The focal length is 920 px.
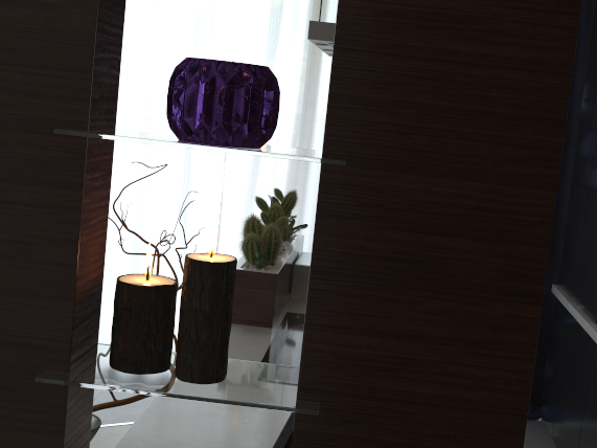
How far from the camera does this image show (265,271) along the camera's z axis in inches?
134

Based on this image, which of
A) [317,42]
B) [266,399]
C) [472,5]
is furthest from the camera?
[317,42]

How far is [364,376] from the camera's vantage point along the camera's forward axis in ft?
3.60

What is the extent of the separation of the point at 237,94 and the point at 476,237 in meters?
0.32

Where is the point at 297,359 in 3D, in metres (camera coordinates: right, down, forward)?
(0.00, 0.44, 3.03)

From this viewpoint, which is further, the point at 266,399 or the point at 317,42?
the point at 317,42

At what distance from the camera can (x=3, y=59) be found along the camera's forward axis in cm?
109

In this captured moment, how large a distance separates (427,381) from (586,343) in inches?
129

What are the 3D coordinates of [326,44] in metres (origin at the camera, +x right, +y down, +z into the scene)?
(0.10, -0.62, 3.17)

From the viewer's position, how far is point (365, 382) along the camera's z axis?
1.10 meters

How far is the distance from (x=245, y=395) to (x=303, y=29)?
163 inches

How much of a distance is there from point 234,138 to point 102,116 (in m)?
0.19

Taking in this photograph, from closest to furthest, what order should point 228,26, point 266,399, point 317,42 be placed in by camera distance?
point 266,399 → point 317,42 → point 228,26

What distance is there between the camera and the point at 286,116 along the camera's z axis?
201 inches

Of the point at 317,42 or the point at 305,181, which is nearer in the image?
the point at 317,42

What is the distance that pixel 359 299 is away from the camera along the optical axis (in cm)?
109

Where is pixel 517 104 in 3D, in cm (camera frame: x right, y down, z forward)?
(25, -14, 104)

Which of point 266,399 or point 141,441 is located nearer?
point 266,399

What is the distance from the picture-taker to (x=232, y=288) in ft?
3.73

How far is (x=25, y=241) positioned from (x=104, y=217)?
11 centimetres

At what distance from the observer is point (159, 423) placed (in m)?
2.37

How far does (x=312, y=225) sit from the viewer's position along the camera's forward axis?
202 inches
